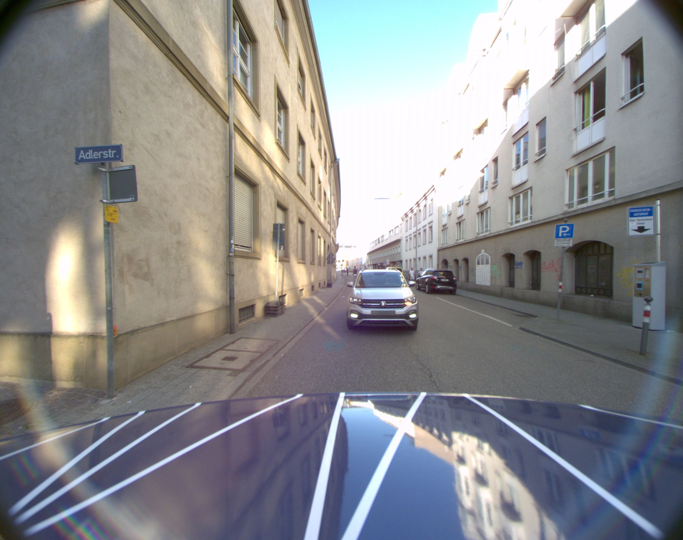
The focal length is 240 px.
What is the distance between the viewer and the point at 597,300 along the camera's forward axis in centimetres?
810

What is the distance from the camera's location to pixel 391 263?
4737 cm

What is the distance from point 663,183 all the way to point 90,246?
11600mm

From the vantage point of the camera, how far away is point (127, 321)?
3233 millimetres

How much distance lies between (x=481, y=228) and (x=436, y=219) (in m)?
8.99

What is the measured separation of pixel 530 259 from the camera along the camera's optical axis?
11.1m

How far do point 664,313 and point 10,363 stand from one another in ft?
41.1

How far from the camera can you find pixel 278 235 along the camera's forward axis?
25.4 feet

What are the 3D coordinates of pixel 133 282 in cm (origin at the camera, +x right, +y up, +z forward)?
(-289, -14, 331)

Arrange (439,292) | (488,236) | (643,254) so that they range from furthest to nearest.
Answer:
(439,292)
(488,236)
(643,254)

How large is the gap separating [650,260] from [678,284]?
75 centimetres

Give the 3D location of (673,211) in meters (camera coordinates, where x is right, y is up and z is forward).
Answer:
(7.97, 1.46, 5.77)

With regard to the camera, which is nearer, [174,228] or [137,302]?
[137,302]

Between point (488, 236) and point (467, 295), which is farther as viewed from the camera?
point (467, 295)

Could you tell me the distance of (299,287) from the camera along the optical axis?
11779 mm

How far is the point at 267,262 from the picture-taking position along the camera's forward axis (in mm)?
7907

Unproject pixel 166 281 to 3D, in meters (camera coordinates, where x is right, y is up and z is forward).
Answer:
(-2.84, -0.14, 3.87)

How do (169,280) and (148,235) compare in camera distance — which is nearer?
(148,235)

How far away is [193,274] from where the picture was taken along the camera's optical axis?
4478 mm

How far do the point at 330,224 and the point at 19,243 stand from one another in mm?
22569

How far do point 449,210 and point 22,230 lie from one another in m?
22.4

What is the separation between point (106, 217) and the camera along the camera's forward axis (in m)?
2.85

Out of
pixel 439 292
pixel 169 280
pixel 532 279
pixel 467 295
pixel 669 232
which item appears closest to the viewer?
pixel 169 280
